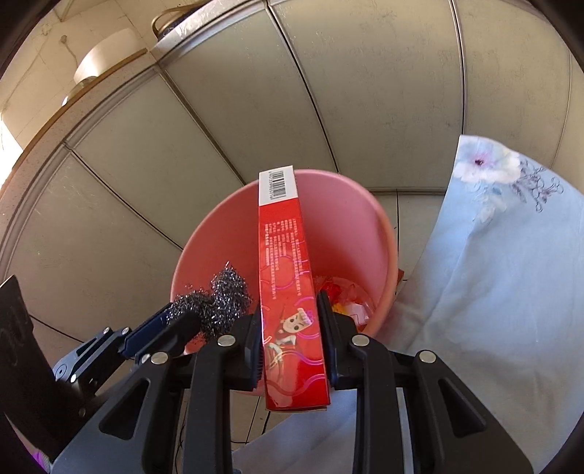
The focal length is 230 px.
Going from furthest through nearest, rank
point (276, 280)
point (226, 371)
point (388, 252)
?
point (388, 252)
point (276, 280)
point (226, 371)

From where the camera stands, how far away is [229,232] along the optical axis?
27.7 cm

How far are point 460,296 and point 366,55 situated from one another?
1.672ft

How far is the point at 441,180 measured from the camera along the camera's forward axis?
0.590 meters

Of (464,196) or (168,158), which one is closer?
(464,196)

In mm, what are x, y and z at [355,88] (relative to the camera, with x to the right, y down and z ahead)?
(151, -369, 439)

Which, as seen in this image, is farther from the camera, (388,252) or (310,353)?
(388,252)

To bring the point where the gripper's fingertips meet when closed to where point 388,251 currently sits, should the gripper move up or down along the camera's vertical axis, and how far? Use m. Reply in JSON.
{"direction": "up", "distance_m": 0.029}

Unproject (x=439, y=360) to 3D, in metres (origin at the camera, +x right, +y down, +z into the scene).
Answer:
(0.054, 0.044, 0.061)

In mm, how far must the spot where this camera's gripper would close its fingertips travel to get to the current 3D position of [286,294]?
41

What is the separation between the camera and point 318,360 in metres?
0.073

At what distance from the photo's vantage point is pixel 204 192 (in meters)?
0.691

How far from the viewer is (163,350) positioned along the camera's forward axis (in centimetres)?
10.7

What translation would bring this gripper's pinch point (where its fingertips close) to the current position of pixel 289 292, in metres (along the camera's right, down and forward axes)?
(-0.003, -0.015, -0.038)

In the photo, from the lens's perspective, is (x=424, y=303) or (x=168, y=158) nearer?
(x=424, y=303)

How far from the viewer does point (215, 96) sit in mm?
535

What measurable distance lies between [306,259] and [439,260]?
4.31 inches

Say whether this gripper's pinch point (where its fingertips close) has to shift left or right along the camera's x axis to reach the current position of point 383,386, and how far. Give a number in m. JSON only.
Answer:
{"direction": "right", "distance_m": 0.026}

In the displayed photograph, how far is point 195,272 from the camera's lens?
0.799 ft

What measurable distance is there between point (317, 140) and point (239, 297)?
1.926ft

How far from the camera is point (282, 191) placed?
128 mm

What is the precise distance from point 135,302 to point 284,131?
0.638 meters

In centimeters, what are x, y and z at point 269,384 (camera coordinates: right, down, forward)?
(-0.9, 5.3, 7.0)

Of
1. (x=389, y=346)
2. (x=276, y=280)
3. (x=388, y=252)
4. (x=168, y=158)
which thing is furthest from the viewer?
(x=168, y=158)

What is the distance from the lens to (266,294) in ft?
0.305

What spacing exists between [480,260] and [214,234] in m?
0.275

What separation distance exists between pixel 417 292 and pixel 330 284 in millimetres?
214
